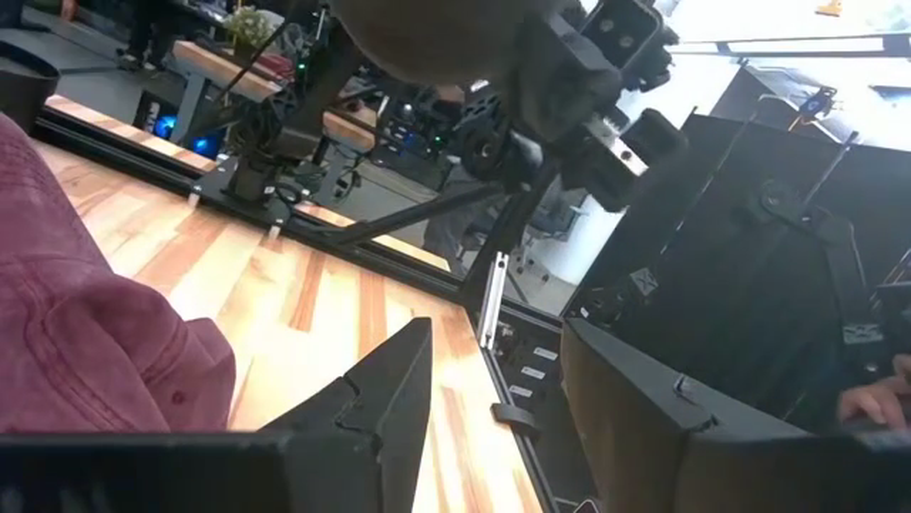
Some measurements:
Straight-line range from the fingertips to the pink-maroon cloth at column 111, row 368: 0.247 meters.
